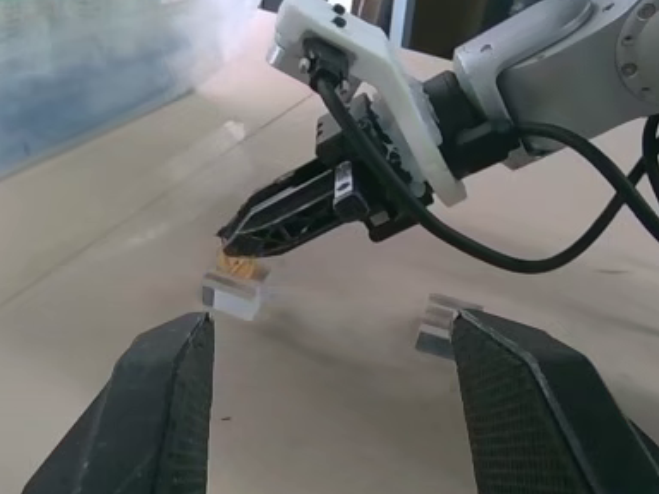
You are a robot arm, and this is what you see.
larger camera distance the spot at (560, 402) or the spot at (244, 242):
the spot at (244, 242)
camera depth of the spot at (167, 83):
56.5 cm
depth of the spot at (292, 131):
54.6 cm
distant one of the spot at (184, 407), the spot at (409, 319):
the spot at (409, 319)
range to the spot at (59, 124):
48.3 cm
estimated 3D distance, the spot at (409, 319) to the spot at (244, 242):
9.7 cm
